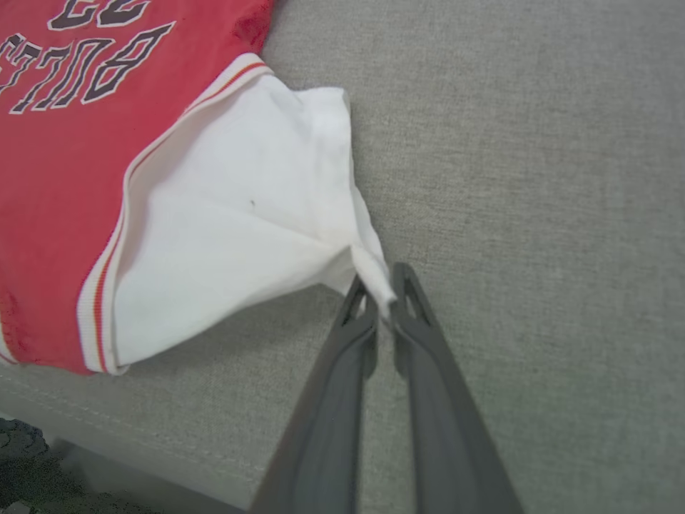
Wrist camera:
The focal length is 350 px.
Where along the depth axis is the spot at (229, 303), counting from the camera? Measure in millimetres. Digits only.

141

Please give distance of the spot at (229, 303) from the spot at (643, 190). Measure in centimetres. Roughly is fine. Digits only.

17

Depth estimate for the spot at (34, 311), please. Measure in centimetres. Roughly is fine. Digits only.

17

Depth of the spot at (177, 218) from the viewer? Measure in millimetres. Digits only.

161

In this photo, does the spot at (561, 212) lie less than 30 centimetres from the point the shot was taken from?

Yes.

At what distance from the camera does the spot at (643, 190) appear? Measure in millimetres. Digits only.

122

